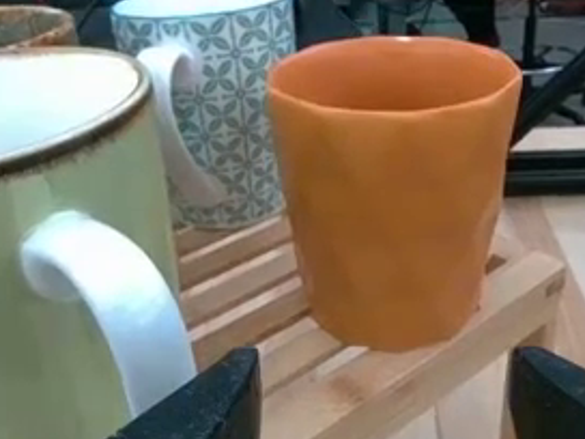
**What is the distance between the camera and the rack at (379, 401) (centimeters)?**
24.5

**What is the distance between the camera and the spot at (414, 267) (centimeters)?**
24.3

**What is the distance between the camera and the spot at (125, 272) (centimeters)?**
13.1

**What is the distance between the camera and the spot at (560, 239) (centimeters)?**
65.8

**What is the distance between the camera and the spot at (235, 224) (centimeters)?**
34.9

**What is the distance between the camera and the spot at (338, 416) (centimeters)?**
23.5

